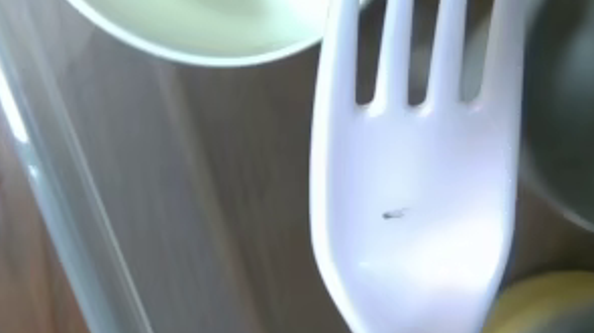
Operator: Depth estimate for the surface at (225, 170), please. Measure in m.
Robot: Roughly 0.229 metres
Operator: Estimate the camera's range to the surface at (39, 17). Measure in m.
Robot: Roughly 0.220 metres
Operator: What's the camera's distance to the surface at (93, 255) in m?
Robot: Roughly 0.234 metres
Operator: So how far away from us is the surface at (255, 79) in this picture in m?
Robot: Roughly 0.224 metres
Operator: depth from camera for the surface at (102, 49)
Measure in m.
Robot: Roughly 0.222 metres
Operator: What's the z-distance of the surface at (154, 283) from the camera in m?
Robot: Roughly 0.236 metres
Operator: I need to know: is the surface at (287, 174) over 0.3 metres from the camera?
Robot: No
